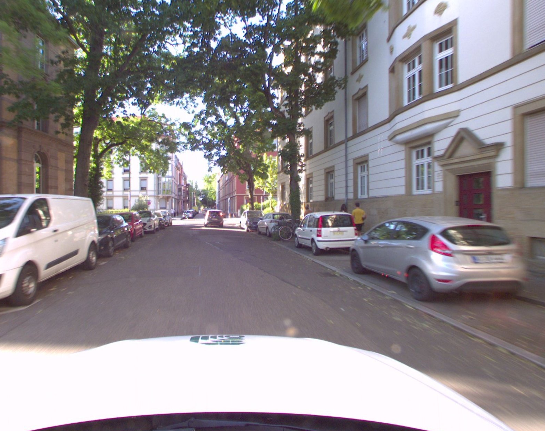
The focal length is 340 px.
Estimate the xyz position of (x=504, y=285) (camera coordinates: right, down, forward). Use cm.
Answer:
(360, 110, 618)

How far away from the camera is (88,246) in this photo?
8014 millimetres

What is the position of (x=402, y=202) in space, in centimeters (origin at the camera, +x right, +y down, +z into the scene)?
(469, -50, 1368)

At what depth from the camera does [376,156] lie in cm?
1554

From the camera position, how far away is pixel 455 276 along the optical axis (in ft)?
20.0

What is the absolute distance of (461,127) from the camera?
1057 centimetres

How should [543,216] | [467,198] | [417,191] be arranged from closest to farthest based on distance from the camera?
[543,216]
[467,198]
[417,191]

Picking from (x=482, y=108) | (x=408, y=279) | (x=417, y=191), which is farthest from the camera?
(x=417, y=191)

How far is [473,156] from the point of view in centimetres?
1033

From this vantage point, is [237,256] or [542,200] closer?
[542,200]

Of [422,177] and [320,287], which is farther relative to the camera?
[422,177]

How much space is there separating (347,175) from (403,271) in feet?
39.0

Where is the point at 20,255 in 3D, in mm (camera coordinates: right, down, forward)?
(-4138, 655, 4880)

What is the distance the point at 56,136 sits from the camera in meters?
23.1

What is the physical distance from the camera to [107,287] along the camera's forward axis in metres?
6.24

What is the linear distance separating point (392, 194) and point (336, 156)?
6.01 m

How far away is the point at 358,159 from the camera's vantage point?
17187 millimetres

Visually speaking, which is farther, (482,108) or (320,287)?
(482,108)

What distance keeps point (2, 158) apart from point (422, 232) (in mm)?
22232

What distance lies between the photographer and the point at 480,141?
33.0 feet

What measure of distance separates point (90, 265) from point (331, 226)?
7.90m

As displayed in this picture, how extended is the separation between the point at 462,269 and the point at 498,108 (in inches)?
224

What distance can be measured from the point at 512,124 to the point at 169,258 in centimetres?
967
